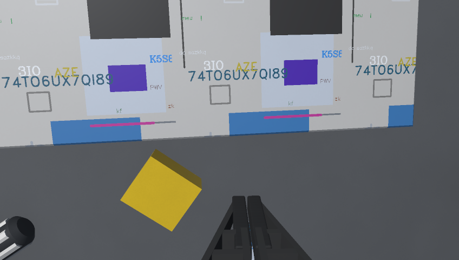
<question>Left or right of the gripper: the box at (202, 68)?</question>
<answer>Left</answer>
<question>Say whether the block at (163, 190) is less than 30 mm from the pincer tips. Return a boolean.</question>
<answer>False</answer>
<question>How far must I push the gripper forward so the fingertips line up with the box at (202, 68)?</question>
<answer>~0.7 cm</answer>
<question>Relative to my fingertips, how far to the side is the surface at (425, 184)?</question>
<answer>13.7 cm to the right</answer>
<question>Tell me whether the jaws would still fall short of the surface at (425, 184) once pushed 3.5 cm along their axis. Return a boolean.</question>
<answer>True</answer>
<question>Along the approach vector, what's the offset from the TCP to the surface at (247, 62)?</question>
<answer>~0.9 cm</answer>
